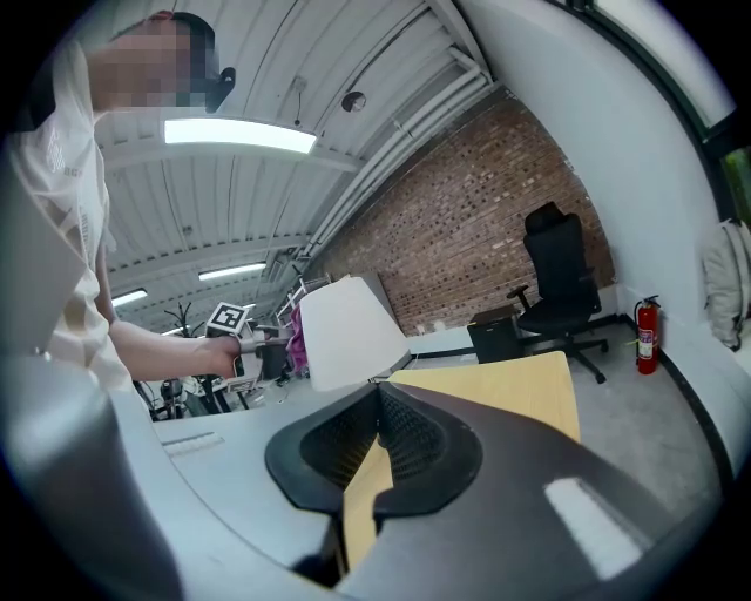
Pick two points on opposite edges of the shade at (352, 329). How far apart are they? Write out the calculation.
True size ≈ 16.3 cm
Edges: (306, 350), (388, 315)
Size in the image = √((388 - 306)² + (350 - 315)²) = 89 px
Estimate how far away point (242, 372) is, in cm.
24.7
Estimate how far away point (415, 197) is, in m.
1.973
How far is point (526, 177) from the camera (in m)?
1.166
